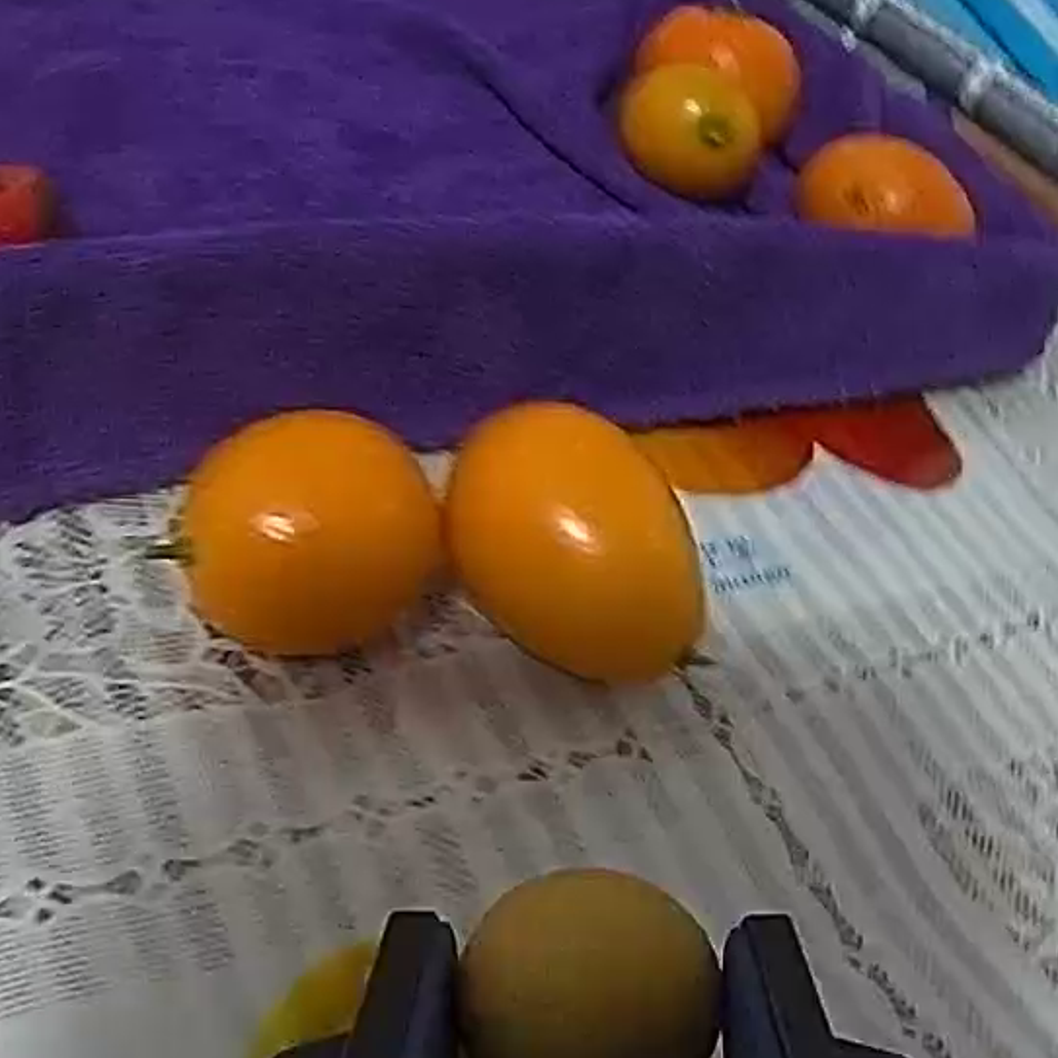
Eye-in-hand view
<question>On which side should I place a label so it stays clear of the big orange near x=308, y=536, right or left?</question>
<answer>right</answer>
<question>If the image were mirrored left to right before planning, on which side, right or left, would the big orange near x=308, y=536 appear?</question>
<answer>right</answer>
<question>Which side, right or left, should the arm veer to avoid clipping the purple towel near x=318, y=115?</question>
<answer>right</answer>
